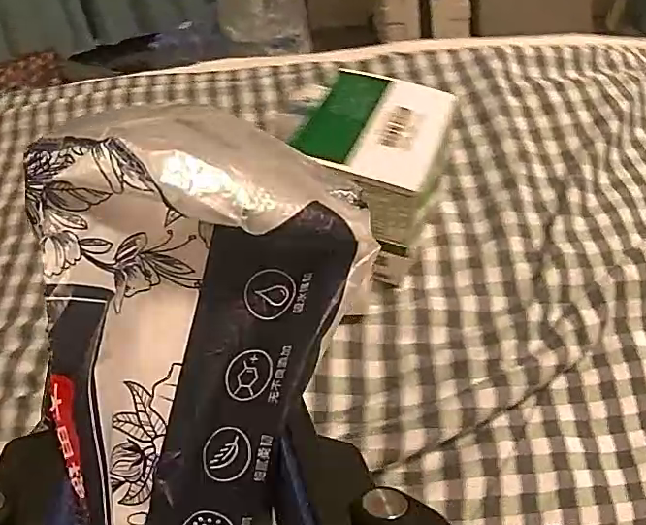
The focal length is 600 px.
Is the surface at (591, 121) farther from the camera than the surface at (324, 397), or is it the other way around? -> The surface at (591, 121).
Depth to the surface at (526, 140), please. Give it in cm. A rough figure will do. Spell it out. -> Forty centimetres.
So how far away from us is the surface at (256, 477) in this picture? Give it in cm. A rough figure will do. Spell it out. -> Ten centimetres.
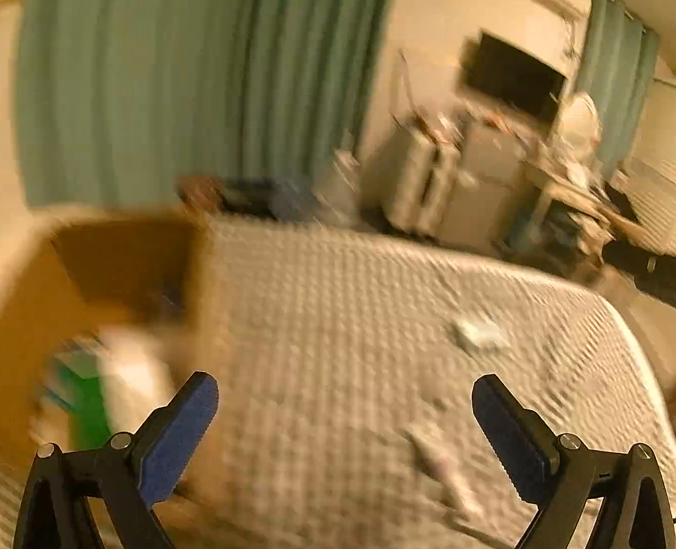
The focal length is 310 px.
Is the surface at (534, 225) farther from the camera than the surface at (119, 262), or is it the other way around? -> The surface at (534, 225).
Depth to the surface at (602, 209), please. Give it in cm. A rough figure will do. Spell it out. -> One hundred seventeen centimetres.
So how far away from us is the surface at (528, 518) in this picture? Give it in cm. A rough figure will do. Spell it out. -> Twenty-one centimetres.
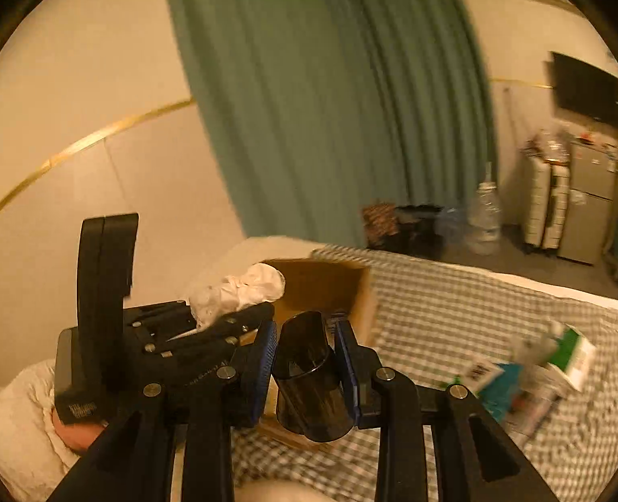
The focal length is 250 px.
Is the surface at (361, 269) farther from the camera than the surface at (258, 242), or is it the other way around? -> The surface at (258, 242).
Depth to the surface at (414, 175), please. Give it in cm. A rough figure will do. Spell it out. -> One hundred eighty-seven centimetres.
So how far away from us is the surface at (368, 107) in this picture? Give it in cm. A rough figure will do. Spell it out. -> One hundred fifty-four centimetres.
